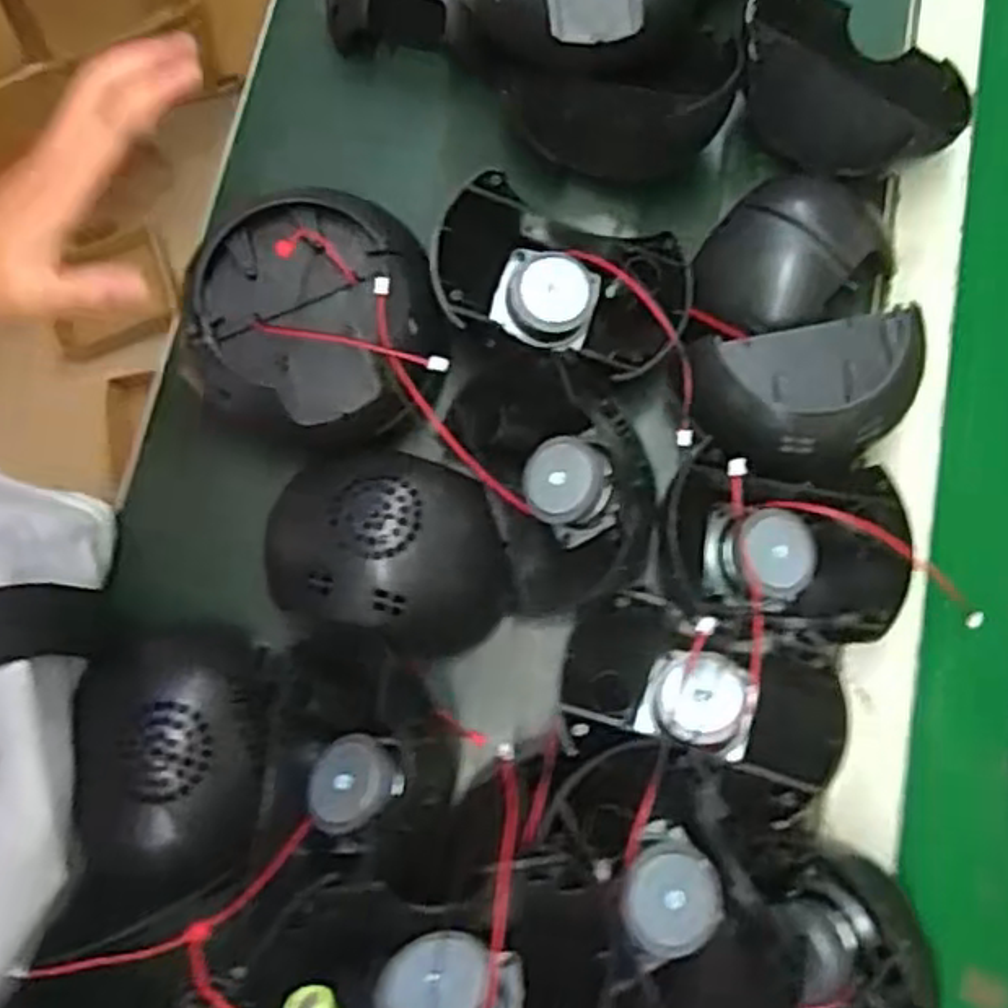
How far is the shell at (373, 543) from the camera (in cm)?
48.7
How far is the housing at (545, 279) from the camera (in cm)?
51.1
